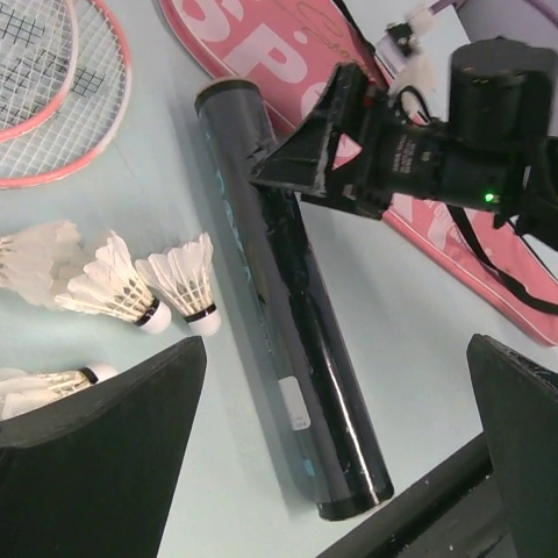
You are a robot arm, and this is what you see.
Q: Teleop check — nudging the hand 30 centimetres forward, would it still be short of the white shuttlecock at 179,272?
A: No.
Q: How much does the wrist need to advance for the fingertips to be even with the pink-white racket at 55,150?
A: Approximately 23.8 centimetres.
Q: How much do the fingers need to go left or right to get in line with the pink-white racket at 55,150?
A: Left 23.1 centimetres.
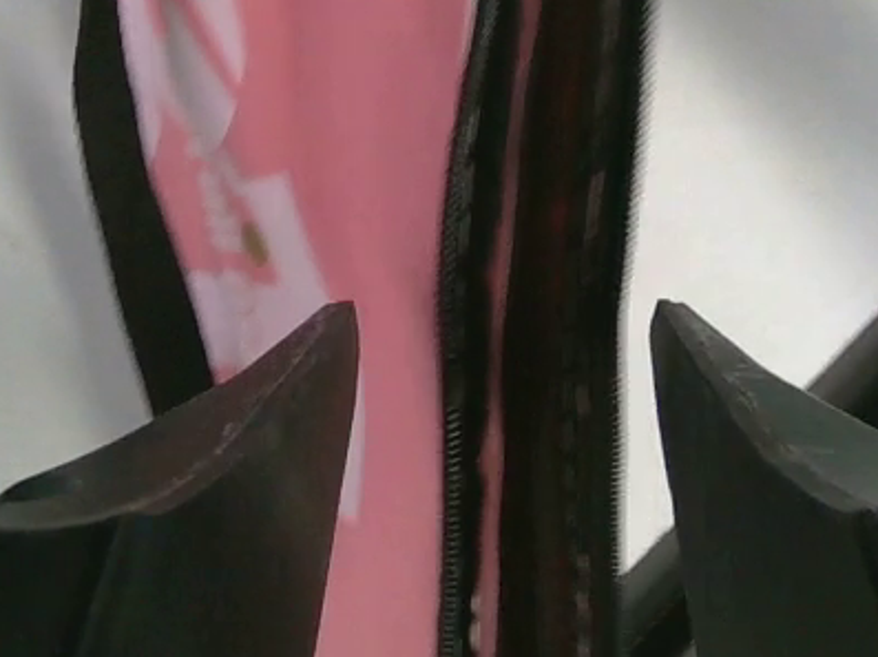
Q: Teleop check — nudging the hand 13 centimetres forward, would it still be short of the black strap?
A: No.
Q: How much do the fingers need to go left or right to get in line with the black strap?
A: Left 11.1 centimetres.
